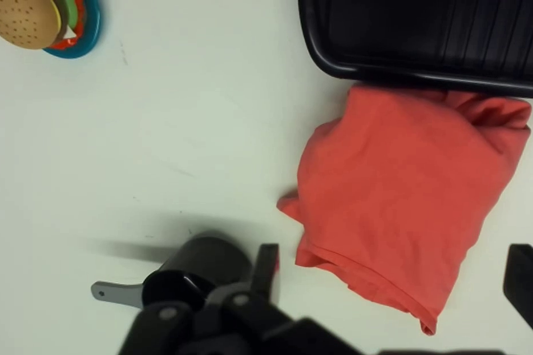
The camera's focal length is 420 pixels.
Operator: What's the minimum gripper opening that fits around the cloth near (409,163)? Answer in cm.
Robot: Something like 17.5 cm.
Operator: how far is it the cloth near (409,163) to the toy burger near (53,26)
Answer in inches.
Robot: Close to 13.5 in.
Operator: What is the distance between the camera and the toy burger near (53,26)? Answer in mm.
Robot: Roughly 379 mm from the viewpoint.
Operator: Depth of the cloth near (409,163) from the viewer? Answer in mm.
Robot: About 360 mm.
